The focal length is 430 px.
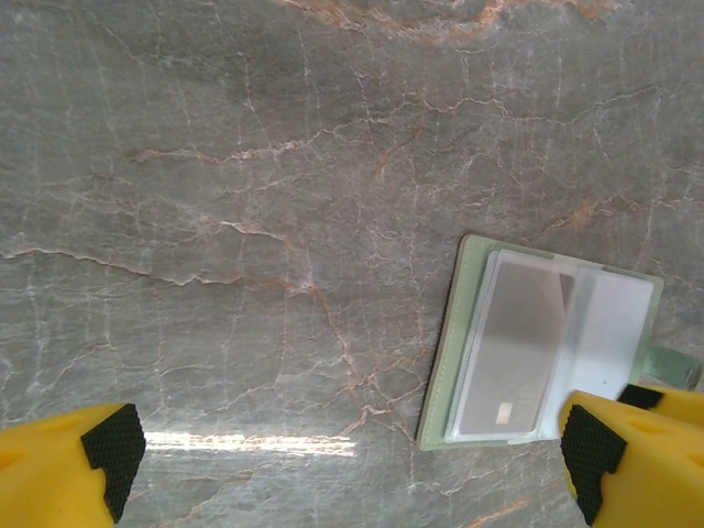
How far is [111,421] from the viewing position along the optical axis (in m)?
0.083

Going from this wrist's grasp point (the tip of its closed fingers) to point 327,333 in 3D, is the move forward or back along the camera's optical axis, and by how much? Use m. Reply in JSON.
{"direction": "forward", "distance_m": 0.084}

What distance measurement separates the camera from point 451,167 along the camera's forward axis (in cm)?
18.9

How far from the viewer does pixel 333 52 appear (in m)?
0.158

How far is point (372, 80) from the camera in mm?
167

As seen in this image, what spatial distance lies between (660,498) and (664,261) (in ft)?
0.839

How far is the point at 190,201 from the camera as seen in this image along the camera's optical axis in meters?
0.147

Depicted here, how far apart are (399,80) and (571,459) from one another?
0.467 feet

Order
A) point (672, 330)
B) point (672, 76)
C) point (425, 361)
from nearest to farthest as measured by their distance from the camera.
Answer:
point (425, 361) → point (672, 76) → point (672, 330)

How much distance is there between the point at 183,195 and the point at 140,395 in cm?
7.2

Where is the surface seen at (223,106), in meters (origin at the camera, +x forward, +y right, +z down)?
(0.146, -0.042, -0.054)

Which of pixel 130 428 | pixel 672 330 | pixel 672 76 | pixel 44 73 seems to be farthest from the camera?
pixel 672 330

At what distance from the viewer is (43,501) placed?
0.217 feet

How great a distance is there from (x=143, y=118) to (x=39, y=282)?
0.060 meters

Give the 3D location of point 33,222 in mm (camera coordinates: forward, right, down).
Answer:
(129, -94, -13)

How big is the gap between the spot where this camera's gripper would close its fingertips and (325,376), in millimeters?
88

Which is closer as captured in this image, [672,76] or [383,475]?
[383,475]

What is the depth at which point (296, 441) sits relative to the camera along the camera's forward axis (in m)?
0.180

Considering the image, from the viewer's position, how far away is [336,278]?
6.88 inches

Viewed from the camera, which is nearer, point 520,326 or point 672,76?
point 520,326

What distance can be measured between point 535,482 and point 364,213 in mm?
197

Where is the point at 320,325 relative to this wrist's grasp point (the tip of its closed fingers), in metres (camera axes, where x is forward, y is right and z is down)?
(0.082, -0.012, -0.010)

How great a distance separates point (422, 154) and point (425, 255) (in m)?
0.043

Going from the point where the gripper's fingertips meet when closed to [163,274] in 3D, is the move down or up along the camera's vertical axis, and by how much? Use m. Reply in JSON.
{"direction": "up", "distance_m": 0.032}

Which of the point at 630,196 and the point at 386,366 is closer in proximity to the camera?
the point at 386,366

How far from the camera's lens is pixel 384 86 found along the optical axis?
0.169m

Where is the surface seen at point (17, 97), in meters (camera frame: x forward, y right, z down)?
(0.122, -0.094, -0.048)
